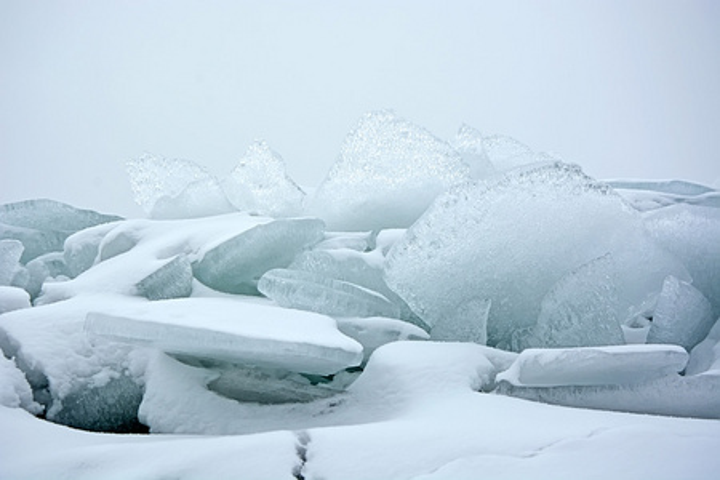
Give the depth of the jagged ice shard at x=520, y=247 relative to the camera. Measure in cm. 360
